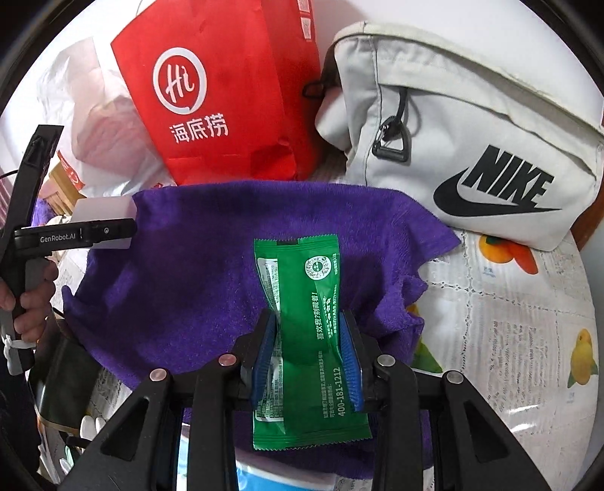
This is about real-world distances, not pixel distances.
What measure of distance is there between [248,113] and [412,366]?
0.253 m

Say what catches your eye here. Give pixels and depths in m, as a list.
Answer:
- green snack packet (305, 339): 0.106 m
- red paper bag (225, 94): 0.173 m
- pale Nike pouch (472, 143): 0.128 m
- purple towel (212, 265): 0.205 m

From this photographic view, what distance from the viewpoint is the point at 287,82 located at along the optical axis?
0.553ft

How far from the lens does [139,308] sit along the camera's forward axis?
0.188m

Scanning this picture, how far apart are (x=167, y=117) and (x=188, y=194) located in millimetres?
107

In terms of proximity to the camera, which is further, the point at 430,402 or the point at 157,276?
the point at 157,276

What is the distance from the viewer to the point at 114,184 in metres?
0.263

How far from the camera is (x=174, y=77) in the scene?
16.0 centimetres

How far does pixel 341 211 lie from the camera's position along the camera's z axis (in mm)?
197

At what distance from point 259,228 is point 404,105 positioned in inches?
6.79

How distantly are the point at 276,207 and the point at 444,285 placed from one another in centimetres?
16.8

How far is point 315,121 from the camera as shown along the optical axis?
0.209 metres

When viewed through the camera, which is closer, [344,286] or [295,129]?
[344,286]

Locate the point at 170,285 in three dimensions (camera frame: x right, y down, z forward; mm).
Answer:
(-134, 28, 199)

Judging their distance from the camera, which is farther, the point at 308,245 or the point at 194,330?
the point at 194,330

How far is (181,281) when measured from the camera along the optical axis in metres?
0.199

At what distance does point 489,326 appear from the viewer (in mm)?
140

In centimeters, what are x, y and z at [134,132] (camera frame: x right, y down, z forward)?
(-26.8, -19.5, 24.9)
